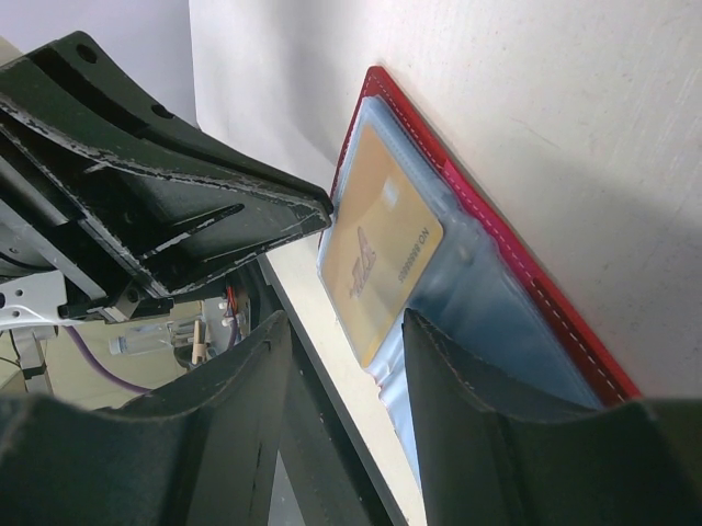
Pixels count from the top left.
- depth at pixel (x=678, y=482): 3.1 cm
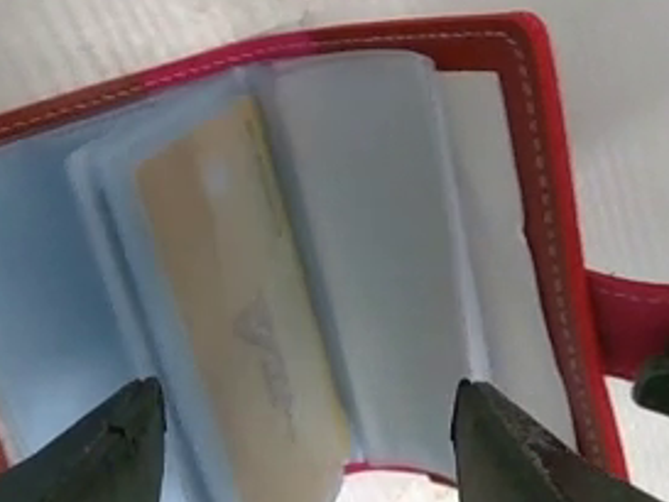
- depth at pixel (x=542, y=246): 15.4 cm
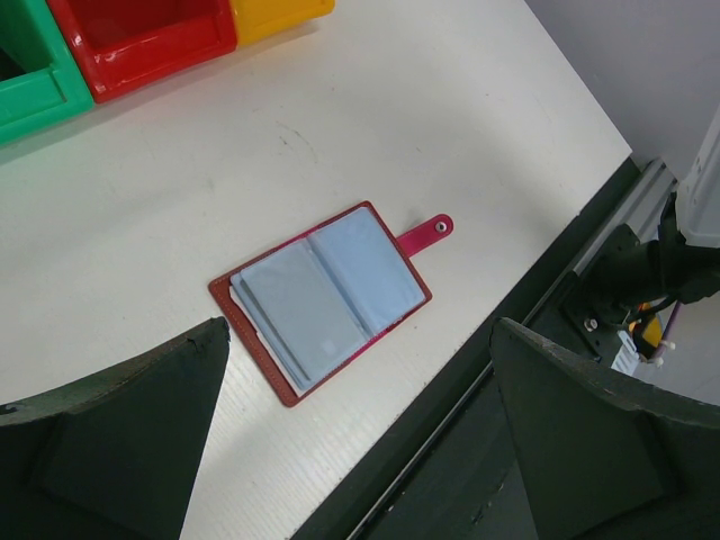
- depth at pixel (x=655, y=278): 43.8 cm
